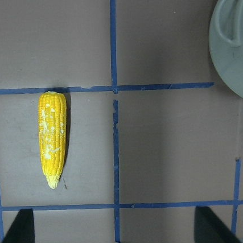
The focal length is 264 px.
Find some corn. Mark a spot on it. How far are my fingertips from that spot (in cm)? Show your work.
Where the fingertips would meet: at (111, 214), depth: about 16.0 cm
Corn: at (53, 138), depth: about 46.1 cm
Ahead = object depth - fingertip depth = 46.1 - 16.0 = 30.1 cm
Right of the fingertips: about -7.9 cm
Down from the fingertips: about -2.4 cm
Distance = sqrt(ahead^2 + right^2 + down^2) = sqrt(30.1^2 + (-7.9)^2 + (-2.4)^2) = 31.2 cm
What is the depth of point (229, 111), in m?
0.499
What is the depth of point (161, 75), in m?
0.487
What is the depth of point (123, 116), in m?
0.502
